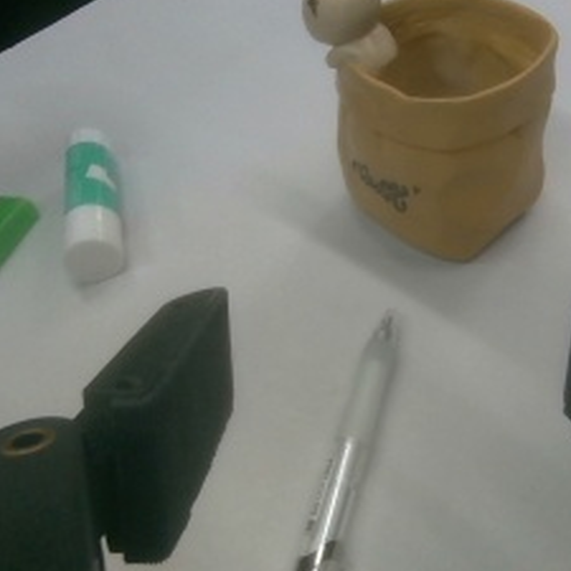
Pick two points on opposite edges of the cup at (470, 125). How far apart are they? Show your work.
Real size ≈ 7.5 cm
Opposite edges: (338, 116), (543, 131)
Size in the image = √((543 − 338)² + (131 − 116)²) = 206 px
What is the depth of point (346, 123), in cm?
21.2
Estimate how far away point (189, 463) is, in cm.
7.7
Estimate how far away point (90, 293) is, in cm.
25.3
